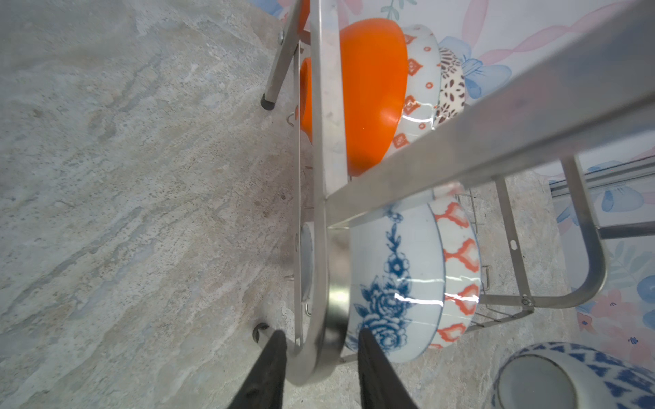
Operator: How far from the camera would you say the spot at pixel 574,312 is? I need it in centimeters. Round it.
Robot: Around 50 cm
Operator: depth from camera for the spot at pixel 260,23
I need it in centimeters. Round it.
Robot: Around 29 cm
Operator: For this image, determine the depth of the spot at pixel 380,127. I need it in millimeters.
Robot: Around 152 mm
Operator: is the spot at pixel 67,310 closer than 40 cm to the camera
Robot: Yep
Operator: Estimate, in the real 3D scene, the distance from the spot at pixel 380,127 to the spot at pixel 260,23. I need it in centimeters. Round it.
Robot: Around 25 cm
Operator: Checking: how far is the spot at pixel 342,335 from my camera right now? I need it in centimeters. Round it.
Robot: Around 9 cm
